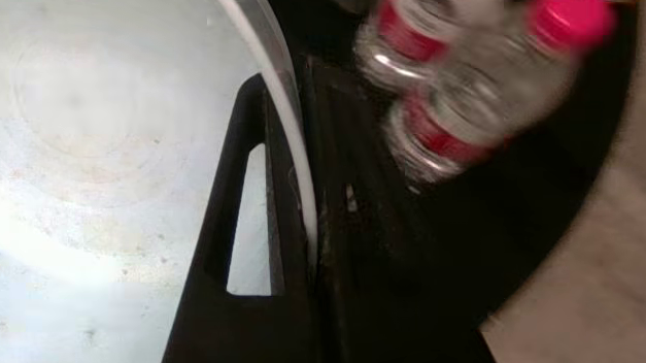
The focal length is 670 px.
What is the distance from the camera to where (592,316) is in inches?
38.55

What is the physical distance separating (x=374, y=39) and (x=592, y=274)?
66.0 cm

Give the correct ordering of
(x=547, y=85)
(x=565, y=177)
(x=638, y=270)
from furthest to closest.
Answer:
1. (x=638, y=270)
2. (x=565, y=177)
3. (x=547, y=85)

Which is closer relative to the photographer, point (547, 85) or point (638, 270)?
point (547, 85)

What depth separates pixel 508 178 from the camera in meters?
0.53

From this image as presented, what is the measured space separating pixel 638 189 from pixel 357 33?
2.275 ft

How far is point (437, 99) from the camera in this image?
40.4cm

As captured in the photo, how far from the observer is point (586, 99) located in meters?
0.56

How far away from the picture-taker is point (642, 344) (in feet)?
3.23

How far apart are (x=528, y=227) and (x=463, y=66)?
0.18 metres

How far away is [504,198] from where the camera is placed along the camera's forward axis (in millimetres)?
521

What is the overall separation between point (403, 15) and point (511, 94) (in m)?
0.10

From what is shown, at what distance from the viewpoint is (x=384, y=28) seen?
45.3 cm

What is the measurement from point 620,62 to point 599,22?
0.908 ft

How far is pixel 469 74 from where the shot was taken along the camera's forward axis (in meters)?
0.38

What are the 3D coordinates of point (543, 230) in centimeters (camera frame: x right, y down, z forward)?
(16.0, 3.4, 52.0)

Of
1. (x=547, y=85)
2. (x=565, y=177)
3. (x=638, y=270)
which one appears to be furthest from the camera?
(x=638, y=270)

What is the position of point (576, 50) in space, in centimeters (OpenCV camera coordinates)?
(12.5, -6.7, 34.3)

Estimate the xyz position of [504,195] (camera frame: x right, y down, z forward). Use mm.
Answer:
(133, 9, 521)

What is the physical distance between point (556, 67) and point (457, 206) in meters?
0.18

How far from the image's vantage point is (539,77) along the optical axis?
35.8cm

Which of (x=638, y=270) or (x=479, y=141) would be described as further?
(x=638, y=270)
